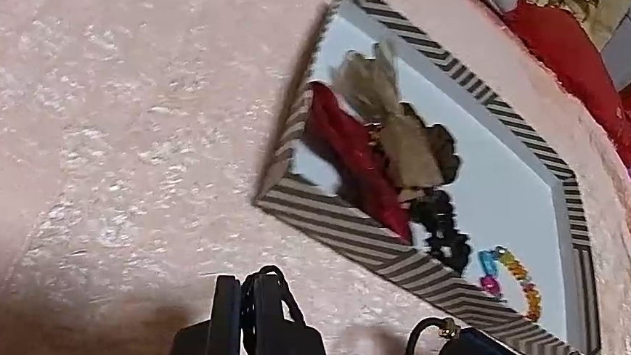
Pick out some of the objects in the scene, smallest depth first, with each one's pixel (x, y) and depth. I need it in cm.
- red scrunchie: [347, 138]; 25.3 cm
- black scrunchie: [452, 247]; 28.0 cm
- colorful bead bracelet: [490, 260]; 29.9 cm

